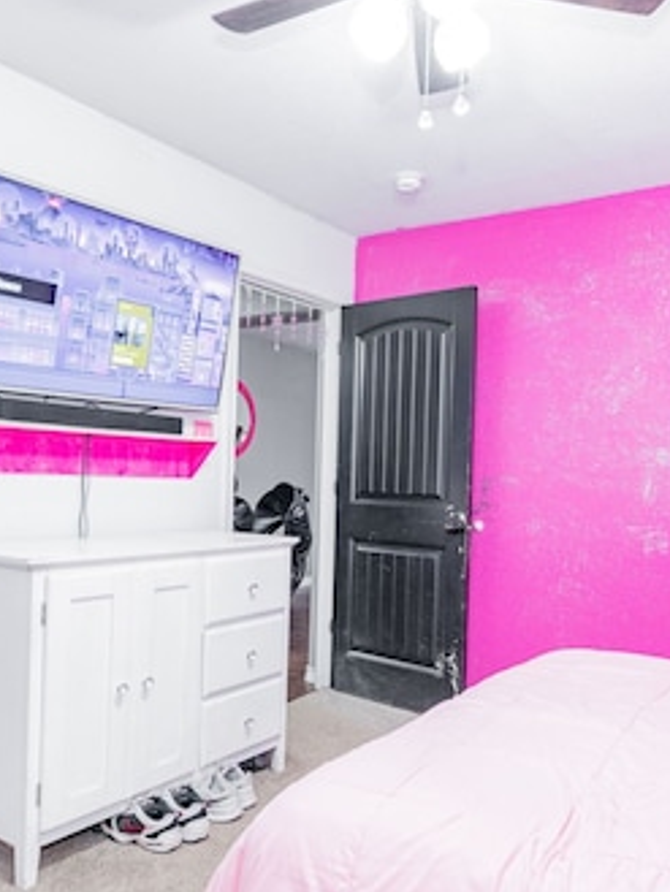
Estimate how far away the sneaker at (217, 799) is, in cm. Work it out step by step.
Edge pixels: (205, 769), (231, 822)
True span across the view ≈ 19.2 cm
Span in pixels = √((231 - 205)² + (822 - 769)²) = 59 px
Focal length ≈ 780 px
Distance from the camera = focal length · true span / span in pixels = 780 · 19.2 / 59 = 253.8 cm
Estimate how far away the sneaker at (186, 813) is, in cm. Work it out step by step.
Edge pixels: (177, 786), (202, 841)
True span across the view ≈ 18.8 cm
Span in pixels = √((202 - 177)² + (841 - 786)²) = 60 px
Distance from the camera = focal length · true span / span in pixels = 780 · 18.8 / 60 = 244.4 cm
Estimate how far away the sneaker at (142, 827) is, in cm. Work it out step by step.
Edge pixels: (99, 827), (182, 827)
True span across the view ≈ 25.2 cm
Span in pixels = 182 - 99 = 83 px
Distance from the camera = focal length · true span / span in pixels = 780 · 25.2 / 83 = 236.8 cm
